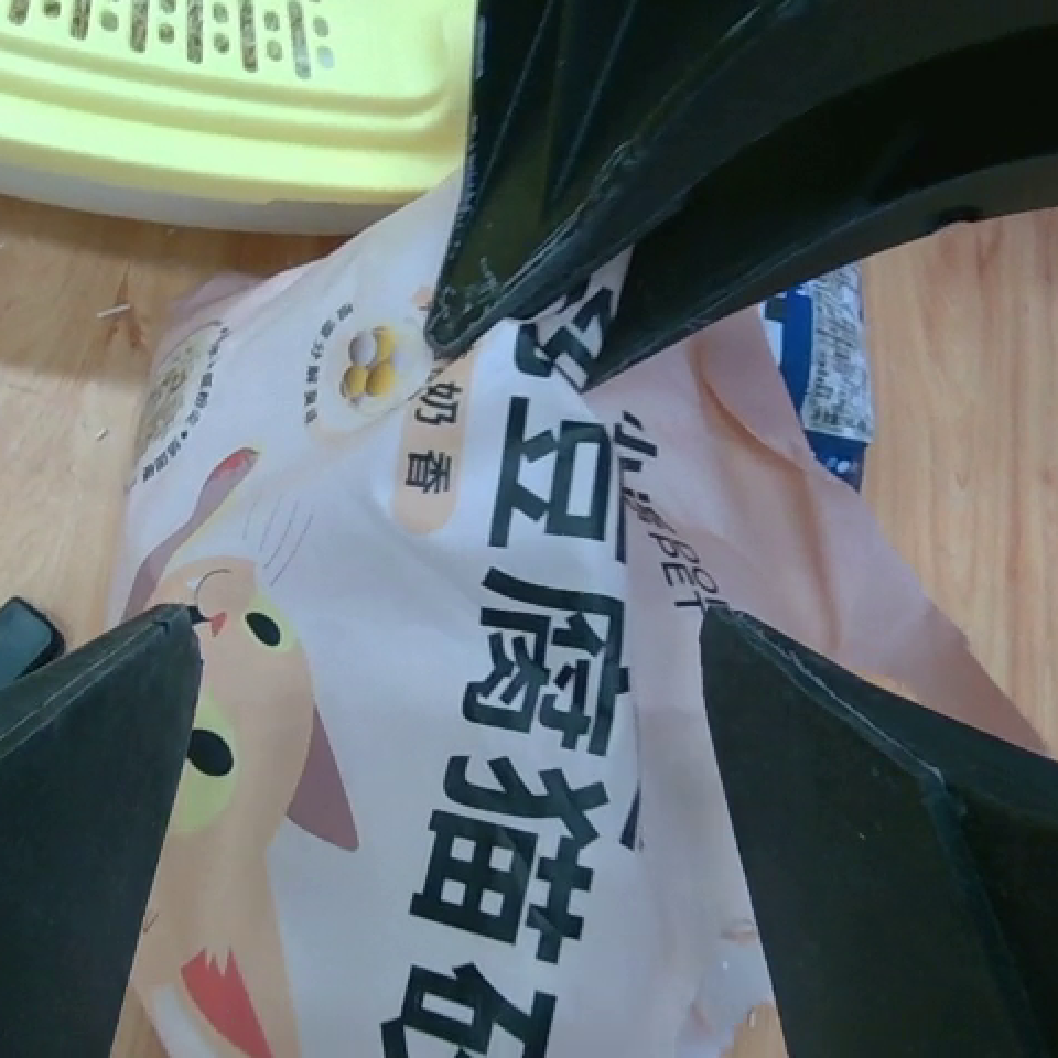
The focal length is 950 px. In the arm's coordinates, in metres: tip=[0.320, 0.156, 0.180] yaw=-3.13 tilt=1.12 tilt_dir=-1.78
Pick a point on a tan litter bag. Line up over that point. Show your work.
Tan litter bag: pixel (450, 538)
Going straight down, the gripper lands at: (388, 643)
Gap right in the picture ≈ 0.008 m
Gap up in the picture ≈ 0.017 m
Picture right, in the arm's axes = (cos(yaw), sin(yaw)) = (cos(-3.13), sin(-3.13)) = (-1.000, -0.012)
Picture up, in the arm's axes = (-sin(yaw), cos(yaw)) = (0.012, -1.000)
Move = gap right × picture right + gap up × picture up = 0.008 × (-1.000, -0.012) + 0.017 × (0.012, -1.000) = (-0.008, -0.017) m
New position = tip + move = (0.320, 0.156) + (-0.008, -0.017) = (0.312, 0.139) m
Length of the move = √((-0.008)² + (-0.017)²) = 0.019 m
Lined up to begin with (within 0.02 m)? 0.019 < 0.02, so yes
